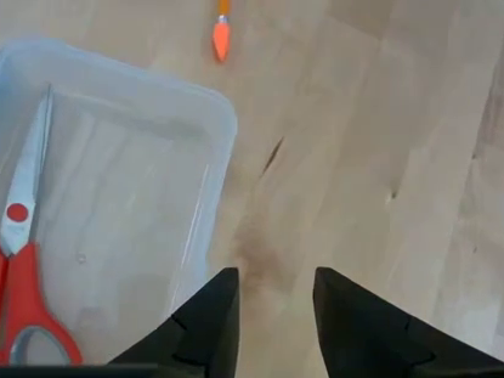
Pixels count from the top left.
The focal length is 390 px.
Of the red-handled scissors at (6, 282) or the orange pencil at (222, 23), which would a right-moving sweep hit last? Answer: the orange pencil
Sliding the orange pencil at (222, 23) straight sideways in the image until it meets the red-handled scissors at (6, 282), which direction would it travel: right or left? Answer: left
